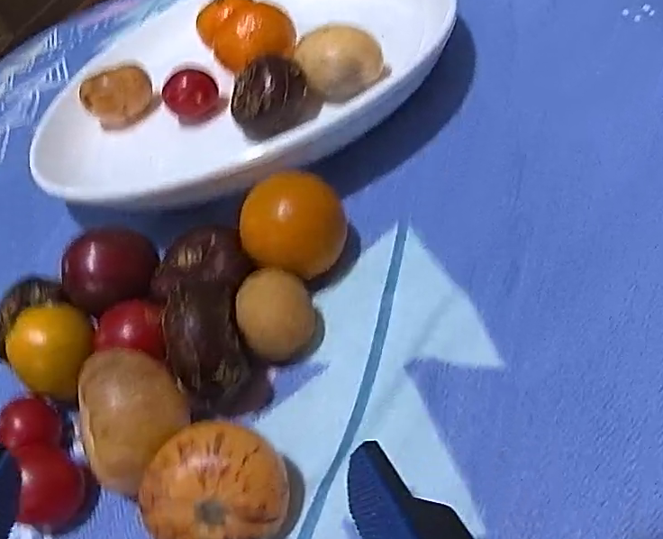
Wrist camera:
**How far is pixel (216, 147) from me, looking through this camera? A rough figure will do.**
Pixel (216, 147) has a depth from the camera of 273 mm.

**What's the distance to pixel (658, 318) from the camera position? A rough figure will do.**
From the viewpoint of this photo, pixel (658, 318) is 154 mm away.

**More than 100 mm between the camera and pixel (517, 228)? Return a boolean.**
true

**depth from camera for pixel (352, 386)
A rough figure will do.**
The camera depth at pixel (352, 386) is 172 mm.

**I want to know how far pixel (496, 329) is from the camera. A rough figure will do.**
From the lens, pixel (496, 329) is about 170 mm away.

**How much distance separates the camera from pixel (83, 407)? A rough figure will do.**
From the look of it, pixel (83, 407) is 148 mm from the camera.

